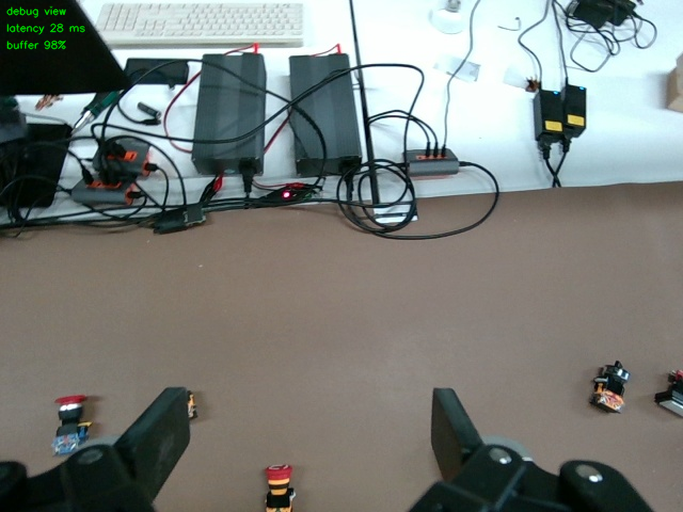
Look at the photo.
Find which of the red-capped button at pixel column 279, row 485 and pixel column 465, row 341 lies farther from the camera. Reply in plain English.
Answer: Of the two, the red-capped button at pixel column 279, row 485 and pixel column 465, row 341, the farther is pixel column 465, row 341.
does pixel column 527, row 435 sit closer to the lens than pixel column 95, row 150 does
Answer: Yep
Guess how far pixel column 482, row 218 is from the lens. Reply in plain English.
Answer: Relative to the camera, pixel column 482, row 218 sits at a depth of 756 mm.
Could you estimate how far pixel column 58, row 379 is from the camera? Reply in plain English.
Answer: Seen from the camera, pixel column 58, row 379 lies at a depth of 631 mm.
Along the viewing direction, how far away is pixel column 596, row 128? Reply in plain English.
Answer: In this image, the depth of pixel column 596, row 128 is roughly 849 mm.
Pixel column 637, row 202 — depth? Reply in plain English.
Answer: Pixel column 637, row 202 has a depth from the camera of 780 mm.
